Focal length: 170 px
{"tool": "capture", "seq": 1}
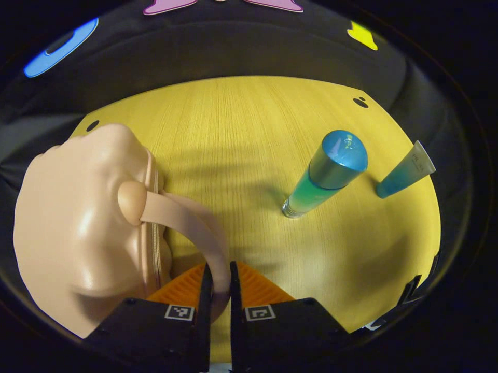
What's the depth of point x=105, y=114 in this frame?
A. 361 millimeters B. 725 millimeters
A. 361 millimeters
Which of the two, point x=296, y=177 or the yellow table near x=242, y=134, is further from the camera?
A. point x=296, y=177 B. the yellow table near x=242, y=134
B. the yellow table near x=242, y=134
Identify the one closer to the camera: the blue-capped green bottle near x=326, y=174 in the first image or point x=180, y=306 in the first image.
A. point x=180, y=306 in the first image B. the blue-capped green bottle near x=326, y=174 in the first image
A. point x=180, y=306 in the first image
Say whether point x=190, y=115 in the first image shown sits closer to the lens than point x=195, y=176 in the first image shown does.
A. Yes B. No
B. No
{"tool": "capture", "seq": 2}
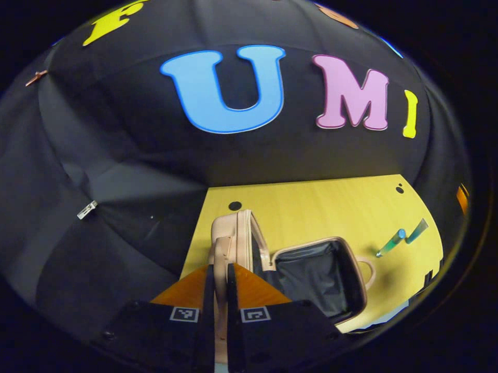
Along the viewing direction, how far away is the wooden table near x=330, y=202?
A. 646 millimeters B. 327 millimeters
A. 646 millimeters
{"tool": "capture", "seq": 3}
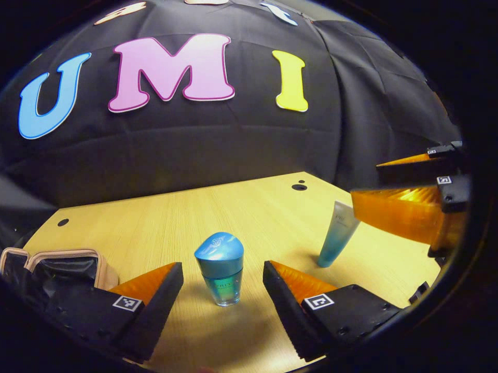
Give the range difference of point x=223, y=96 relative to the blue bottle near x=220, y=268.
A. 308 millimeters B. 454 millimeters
A. 308 millimeters
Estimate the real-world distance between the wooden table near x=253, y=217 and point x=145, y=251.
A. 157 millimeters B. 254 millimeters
B. 254 millimeters
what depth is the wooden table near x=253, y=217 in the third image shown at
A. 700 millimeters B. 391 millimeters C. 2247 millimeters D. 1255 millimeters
B. 391 millimeters
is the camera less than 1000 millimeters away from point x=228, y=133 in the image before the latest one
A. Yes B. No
A. Yes
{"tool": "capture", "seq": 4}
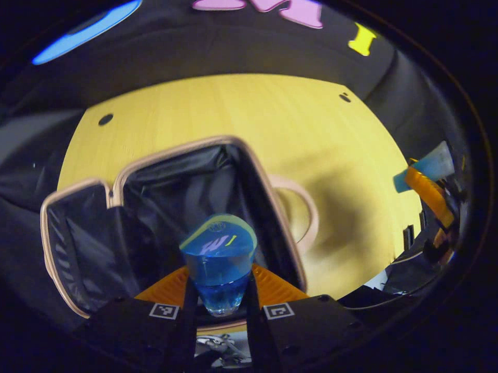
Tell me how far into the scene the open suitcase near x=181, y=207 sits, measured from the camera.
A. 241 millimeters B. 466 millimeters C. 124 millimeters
A. 241 millimeters
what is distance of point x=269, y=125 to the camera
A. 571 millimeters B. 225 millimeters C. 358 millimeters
C. 358 millimeters
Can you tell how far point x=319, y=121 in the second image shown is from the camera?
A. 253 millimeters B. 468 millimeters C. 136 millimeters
B. 468 millimeters
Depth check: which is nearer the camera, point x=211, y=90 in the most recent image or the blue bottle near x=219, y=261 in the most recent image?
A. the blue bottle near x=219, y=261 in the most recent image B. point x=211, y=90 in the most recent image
A. the blue bottle near x=219, y=261 in the most recent image
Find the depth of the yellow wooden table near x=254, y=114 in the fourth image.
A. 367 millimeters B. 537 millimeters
A. 367 millimeters
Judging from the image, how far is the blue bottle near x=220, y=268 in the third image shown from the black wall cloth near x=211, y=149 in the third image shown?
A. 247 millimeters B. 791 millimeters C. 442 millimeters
C. 442 millimeters
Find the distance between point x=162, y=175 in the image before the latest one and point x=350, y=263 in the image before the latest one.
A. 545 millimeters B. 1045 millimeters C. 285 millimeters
A. 545 millimeters
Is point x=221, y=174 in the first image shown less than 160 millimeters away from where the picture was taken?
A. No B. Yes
A. No
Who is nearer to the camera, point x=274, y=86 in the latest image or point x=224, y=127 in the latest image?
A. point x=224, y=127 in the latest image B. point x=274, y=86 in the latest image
A. point x=224, y=127 in the latest image
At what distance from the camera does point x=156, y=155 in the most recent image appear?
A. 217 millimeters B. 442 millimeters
A. 217 millimeters
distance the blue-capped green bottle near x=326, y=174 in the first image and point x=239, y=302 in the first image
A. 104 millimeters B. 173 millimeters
A. 104 millimeters
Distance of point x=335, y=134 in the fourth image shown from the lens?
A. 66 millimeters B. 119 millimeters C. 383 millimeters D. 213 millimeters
C. 383 millimeters
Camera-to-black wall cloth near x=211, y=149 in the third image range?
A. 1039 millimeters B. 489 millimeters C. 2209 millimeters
B. 489 millimeters
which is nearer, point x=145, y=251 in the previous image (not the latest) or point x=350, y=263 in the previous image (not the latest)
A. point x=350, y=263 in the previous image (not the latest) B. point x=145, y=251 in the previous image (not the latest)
A. point x=350, y=263 in the previous image (not the latest)
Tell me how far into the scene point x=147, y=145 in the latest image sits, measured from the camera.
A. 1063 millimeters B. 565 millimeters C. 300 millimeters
C. 300 millimeters
